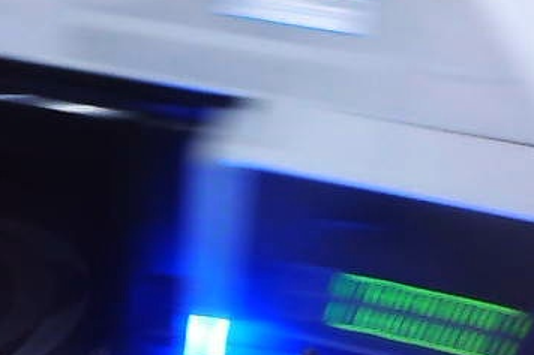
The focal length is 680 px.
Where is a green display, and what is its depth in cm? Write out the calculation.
Location: (476, 330)
Opposite edges: (330, 296), (523, 340)
Apparent size = sqrt((523 - 330)^2 + (340 - 296)^2) = 198 px
True size: about 3.9 cm
Depth = focal length * true size / apparent size = 680 * 3.9 / 198 = 13.4 cm
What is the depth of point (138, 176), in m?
0.178
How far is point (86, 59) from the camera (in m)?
0.174
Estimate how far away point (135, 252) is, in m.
0.186
